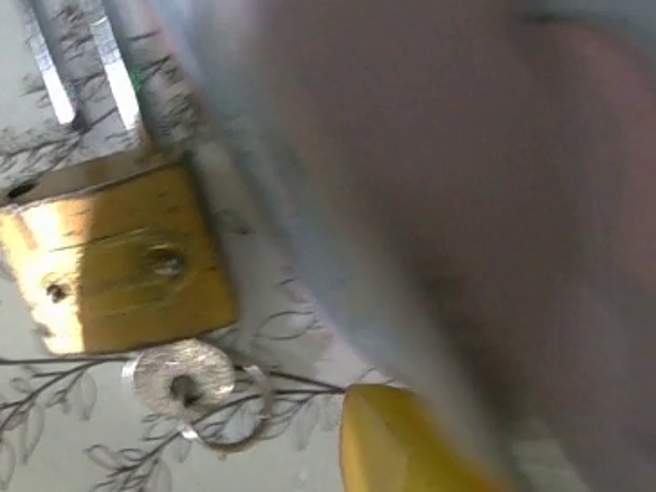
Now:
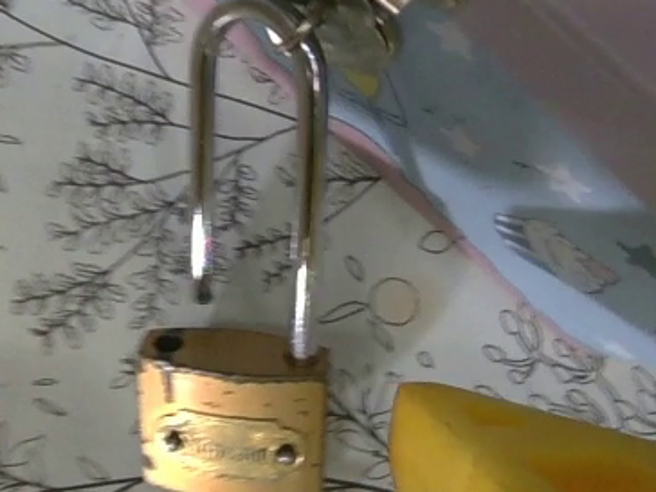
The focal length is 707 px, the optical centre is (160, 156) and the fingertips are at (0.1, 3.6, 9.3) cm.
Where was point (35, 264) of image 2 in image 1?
[4, 118]
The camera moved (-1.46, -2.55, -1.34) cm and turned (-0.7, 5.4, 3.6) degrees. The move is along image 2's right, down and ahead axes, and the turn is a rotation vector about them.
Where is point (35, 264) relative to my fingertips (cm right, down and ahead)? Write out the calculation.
Match in image 1: (4, 118)
Lens distortion: small
With the camera's turn undone = (4, 118) rotated by (0.7, -5.4, -3.6) degrees = (-70, 120)
Parallax in y = 120 − 264 = -144 px
Pixels from centre = 120 − 156 = -36 px
Depth = (focal length × move down − pixels from centre × move ahead) ÷ parallax = (707 × (-2.55) − (-36) × (-1.34)) ÷ (-144) = (-1802.85 − 48.24) ÷ (-144) = -1851.09 ÷ (-144) = 12.9 cm
Right of the camera = (x − centre x) × depth ÷ focal length = (35 − 160) × 12.9 ÷ 707 = -2.3 cm
Down from the camera = (y − centre y) × depth ÷ focal length = (264 − 156) × 12.9 ÷ 707 = 2.0 cm
From the fingertips = (right, down, depth) − fingertips = (-2.3, 2.0, 12.9) − (0.1, 3.6, 9.3) = (-2.4, -1.6, 3.6) cm
Would closing now pinch that exact spot? no
